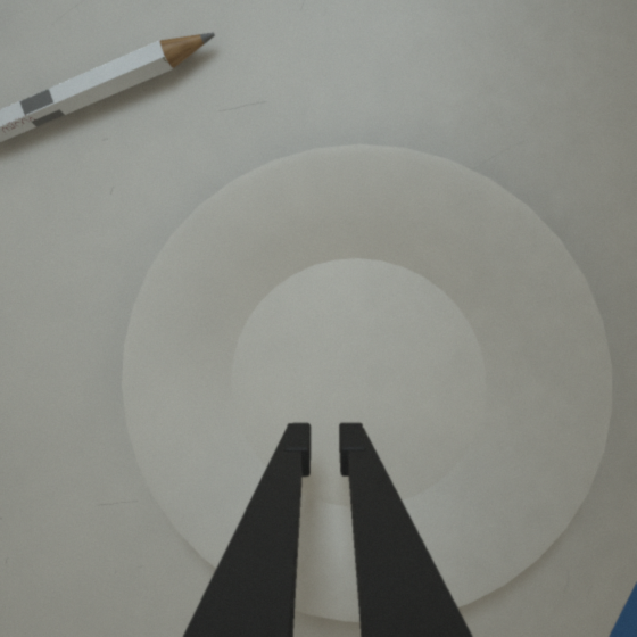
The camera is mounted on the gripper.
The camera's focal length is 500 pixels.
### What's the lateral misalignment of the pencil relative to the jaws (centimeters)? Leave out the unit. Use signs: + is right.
-7.7

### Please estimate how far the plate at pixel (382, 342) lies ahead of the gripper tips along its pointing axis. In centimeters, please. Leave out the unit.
2.6

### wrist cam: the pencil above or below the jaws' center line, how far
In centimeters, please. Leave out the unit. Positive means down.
-10.7

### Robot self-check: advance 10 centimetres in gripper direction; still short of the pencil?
No

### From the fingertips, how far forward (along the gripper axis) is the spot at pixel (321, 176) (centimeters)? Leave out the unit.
2.8

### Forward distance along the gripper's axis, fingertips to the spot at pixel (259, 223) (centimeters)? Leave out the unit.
3.0

